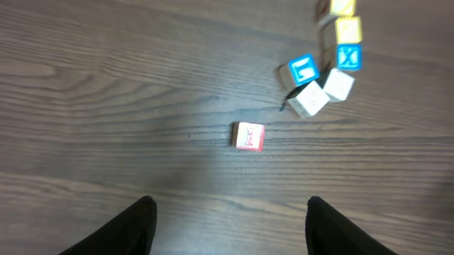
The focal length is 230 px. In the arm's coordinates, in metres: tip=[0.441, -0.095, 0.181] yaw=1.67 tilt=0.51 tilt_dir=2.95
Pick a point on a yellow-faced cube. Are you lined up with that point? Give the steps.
Yellow-faced cube: at (331, 13)
Spot straight below the gripper: (202, 159)
Offset right in the image ≈ 0.146 m
Offset up in the image ≈ 0.172 m
Image right, in the arm's axes = (cos(yaw), sin(yaw)) = (cos(1.67), sin(1.67)) = (-0.099, 0.995)
Image up, in the arm's axes = (-sin(yaw), cos(yaw)) = (-0.995, -0.099)
Move = offset right · image right + offset up · image up = 0.146 · (-0.099, 0.995) + 0.172 · (-0.995, -0.099) = (-0.186, 0.128) m
Goal = tip + move = (0.441, -0.095) + (-0.186, 0.128) = (0.255, 0.033) m
Distance to move = √((-0.186)² + 0.128²) = 0.226 m
Lined up (within 0.02 m)? 0.226 ≥ 0.02, so no
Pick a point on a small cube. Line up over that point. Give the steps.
Small cube: at (248, 131)
Spot straight below the gripper: (202, 159)
Offset right in the image ≈ 0.049 m
Offset up in the image ≈ 0.034 m
Image right, in the arm's axes = (cos(yaw), sin(yaw)) = (cos(1.67), sin(1.67)) = (-0.099, 0.995)
Image up, in the arm's axes = (-sin(yaw), cos(yaw)) = (-0.995, -0.099)
Move = offset right · image right + offset up · image up = 0.049 · (-0.099, 0.995) + 0.034 · (-0.995, -0.099) = (-0.039, 0.045) m
Goal = tip + move = (0.441, -0.095) + (-0.039, 0.045) = (0.402, -0.050) m
Distance to move = √((-0.039)² + 0.045²) = 0.060 m
Lined up to begin with (within 0.02 m)? 0.060 ≥ 0.02, so no
